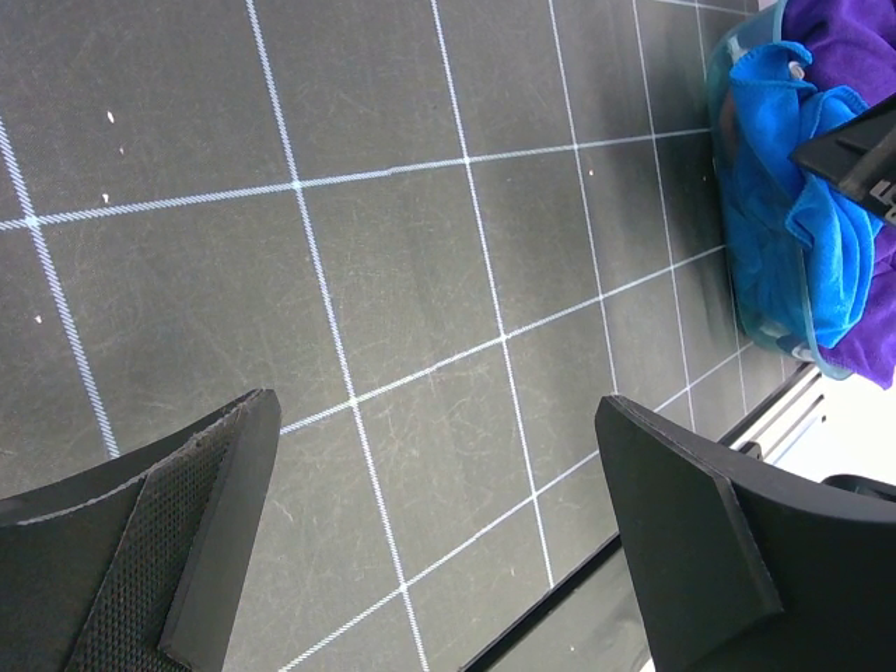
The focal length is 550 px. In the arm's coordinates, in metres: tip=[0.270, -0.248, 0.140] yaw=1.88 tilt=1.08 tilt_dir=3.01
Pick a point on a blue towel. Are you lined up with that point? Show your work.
Blue towel: at (776, 203)
Going straight down, the gripper lands at: (264, 389)
Error right in the image ≈ 0.397 m
Error up in the image ≈ 0.141 m
Image right, in the arm's axes = (cos(yaw), sin(yaw)) = (cos(1.88), sin(1.88)) = (-0.304, 0.953)
Image up, in the arm's axes = (-sin(yaw), cos(yaw)) = (-0.953, -0.304)
Move = error right · image right + error up · image up = 0.397 · (-0.304, 0.953) + 0.141 · (-0.953, -0.304) = (-0.255, 0.335) m
New position = tip + move = (0.270, -0.248) + (-0.255, 0.335) = (0.015, 0.087) m
Length of the move = √((-0.255)² + 0.335²) = 0.421 m
Lined up (within 0.02 m)? 0.421 ≥ 0.02, so no
